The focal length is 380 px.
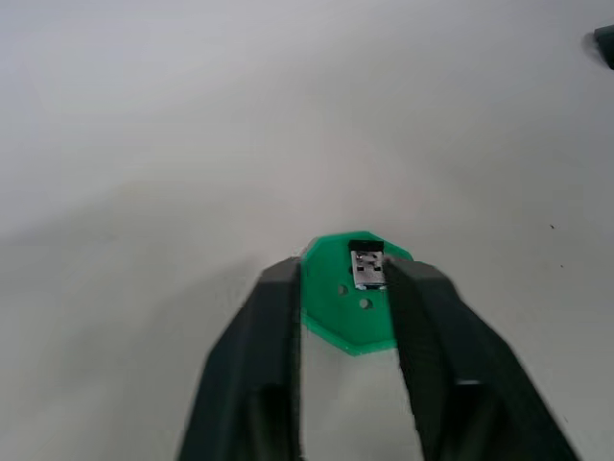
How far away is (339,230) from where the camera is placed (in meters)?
0.157

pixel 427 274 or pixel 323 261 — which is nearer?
pixel 427 274

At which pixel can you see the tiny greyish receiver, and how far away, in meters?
(367, 267), 0.138 meters

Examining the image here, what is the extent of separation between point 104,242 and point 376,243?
10.7cm

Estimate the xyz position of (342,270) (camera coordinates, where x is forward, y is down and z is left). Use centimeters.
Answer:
(14.0, 1.5, -1.3)

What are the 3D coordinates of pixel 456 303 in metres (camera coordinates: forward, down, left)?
(0.071, 0.014, -0.028)

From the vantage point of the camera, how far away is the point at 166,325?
0.126 meters

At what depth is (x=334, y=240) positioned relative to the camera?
0.485 feet

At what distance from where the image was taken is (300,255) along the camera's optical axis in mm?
148

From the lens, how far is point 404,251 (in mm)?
149

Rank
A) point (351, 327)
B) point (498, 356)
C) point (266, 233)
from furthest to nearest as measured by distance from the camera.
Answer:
point (266, 233), point (351, 327), point (498, 356)

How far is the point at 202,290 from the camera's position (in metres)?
0.137

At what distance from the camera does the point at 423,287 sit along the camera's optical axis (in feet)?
0.247

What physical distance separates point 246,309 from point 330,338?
0.057 meters

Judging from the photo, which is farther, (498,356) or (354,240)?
(354,240)

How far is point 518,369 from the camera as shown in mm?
63

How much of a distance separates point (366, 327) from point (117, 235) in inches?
4.09

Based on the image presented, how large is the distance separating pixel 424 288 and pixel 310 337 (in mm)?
59
